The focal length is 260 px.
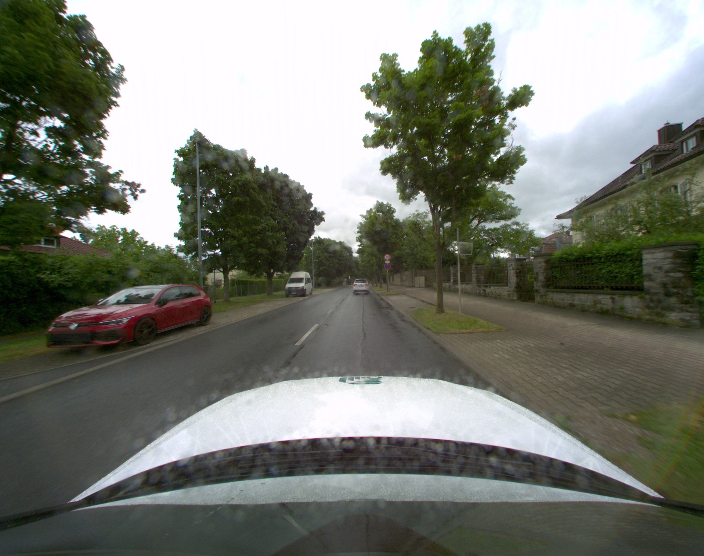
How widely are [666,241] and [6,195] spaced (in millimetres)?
16236

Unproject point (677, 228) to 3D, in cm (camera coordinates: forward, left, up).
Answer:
(726, -885, 130)

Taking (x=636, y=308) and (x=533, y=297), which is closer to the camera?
(x=636, y=308)

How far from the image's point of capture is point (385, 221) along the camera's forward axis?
25148 mm

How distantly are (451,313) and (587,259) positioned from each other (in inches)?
187

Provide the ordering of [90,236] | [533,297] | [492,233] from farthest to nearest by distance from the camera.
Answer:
[492,233]
[533,297]
[90,236]

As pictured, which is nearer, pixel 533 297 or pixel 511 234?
pixel 533 297

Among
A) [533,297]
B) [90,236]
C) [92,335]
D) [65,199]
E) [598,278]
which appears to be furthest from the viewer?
[533,297]

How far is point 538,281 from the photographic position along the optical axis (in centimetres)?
1090

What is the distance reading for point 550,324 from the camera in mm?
7138

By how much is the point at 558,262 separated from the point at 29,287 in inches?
806

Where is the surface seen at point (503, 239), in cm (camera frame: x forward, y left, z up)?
(2292, -1277, 317)

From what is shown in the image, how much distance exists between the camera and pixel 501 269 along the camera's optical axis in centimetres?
1405

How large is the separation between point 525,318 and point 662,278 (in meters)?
3.05

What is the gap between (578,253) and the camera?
9.02m

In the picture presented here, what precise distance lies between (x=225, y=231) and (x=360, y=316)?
1333cm

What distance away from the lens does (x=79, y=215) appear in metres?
7.18

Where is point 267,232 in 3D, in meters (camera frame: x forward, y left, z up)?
(17.83, 6.02, 2.96)

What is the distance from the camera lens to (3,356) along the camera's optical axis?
5.85 meters

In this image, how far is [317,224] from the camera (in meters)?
28.7

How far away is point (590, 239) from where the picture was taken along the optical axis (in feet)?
30.1

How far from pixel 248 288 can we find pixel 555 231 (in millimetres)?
30451

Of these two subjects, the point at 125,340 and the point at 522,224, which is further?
the point at 522,224
